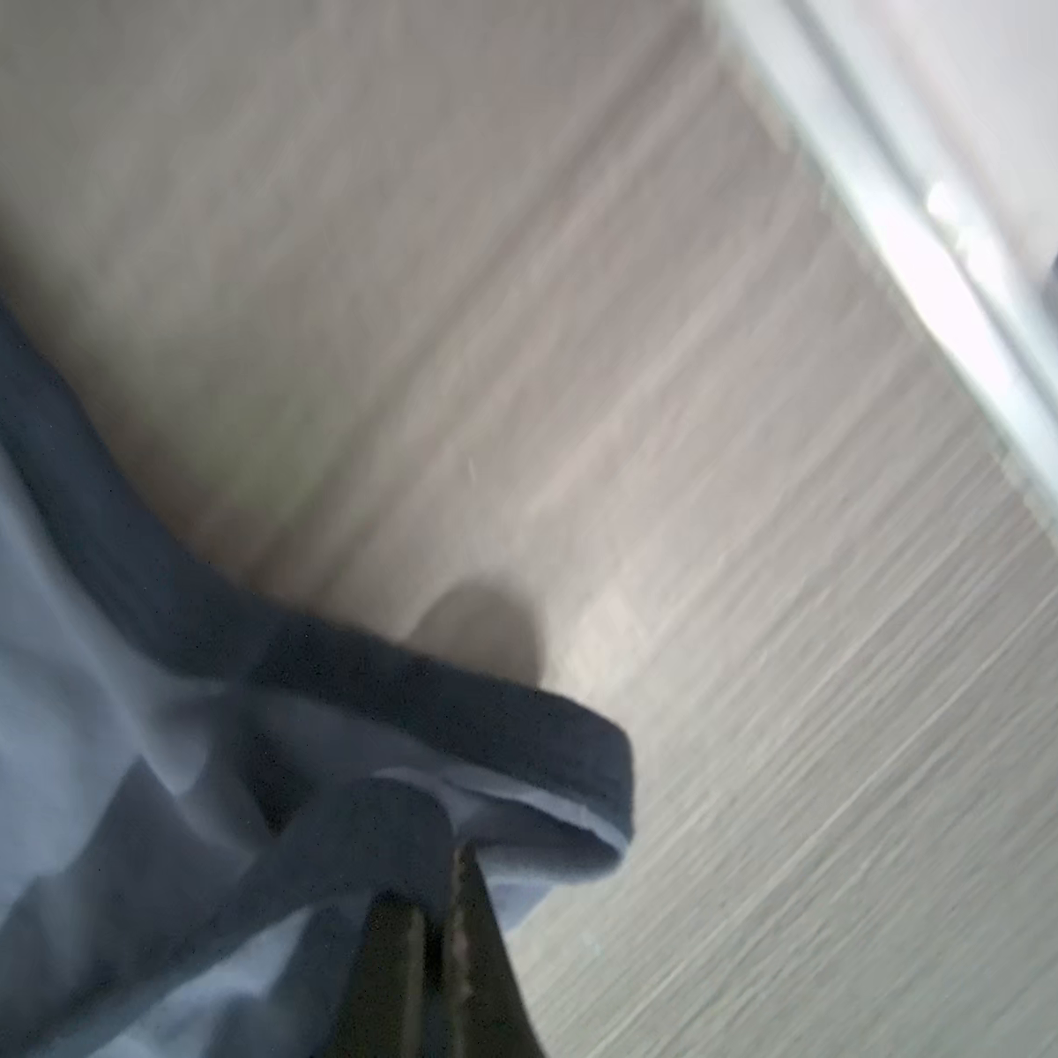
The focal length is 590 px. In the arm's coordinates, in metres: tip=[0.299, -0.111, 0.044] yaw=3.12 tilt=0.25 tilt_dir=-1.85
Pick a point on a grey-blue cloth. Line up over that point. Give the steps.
Grey-blue cloth: at (42, 799)
Spot straight below the gripper: (444, 744)
Error right in the picture ~ -0.079 m
Error up in the picture ~ -0.004 m
Picture right, in the arm's axes = (cos(yaw), sin(yaw)) = (cos(3.12), sin(3.12)) = (-1.000, 0.022)
Picture up, in the arm's axes = (-sin(yaw), cos(yaw)) = (-0.022, -1.000)
Move = error right * picture right + error up * picture up = -0.079 * (-1.000, 0.022) + (-0.004) * (-0.022, -1.000) = (0.079, 0.002) m
New position = tip + move = (0.299, -0.111) + (0.079, 0.002) = (0.378, -0.109) m
Distance to move = sqrt(0.079**2 + 0.002**2) = 0.079 m
Lined up already (within 0.02 m)? 0.079 >= 0.02, so no
